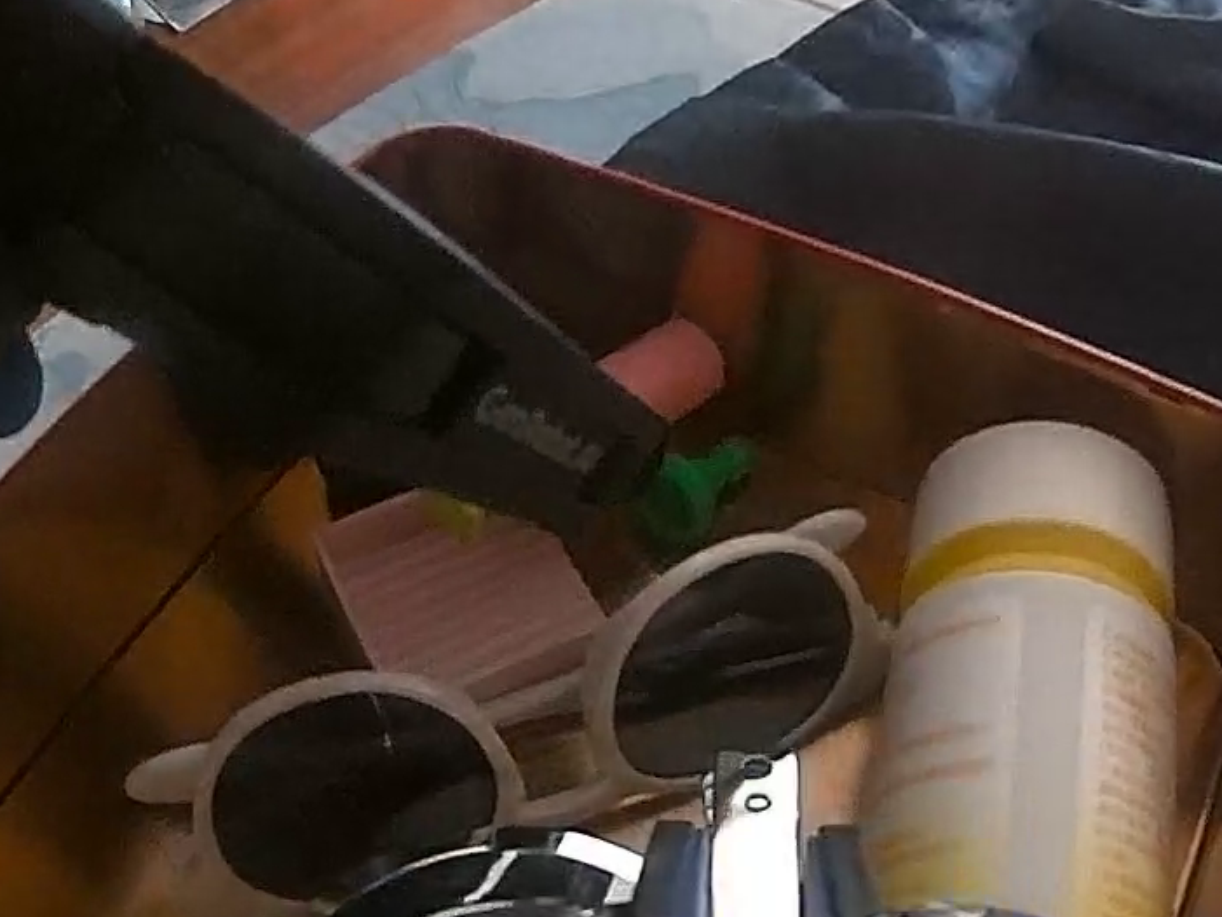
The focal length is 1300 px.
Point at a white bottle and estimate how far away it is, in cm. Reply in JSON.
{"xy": [1024, 741], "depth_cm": 17.0}
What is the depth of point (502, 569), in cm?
22.1
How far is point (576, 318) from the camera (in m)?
0.25
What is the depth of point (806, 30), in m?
0.38
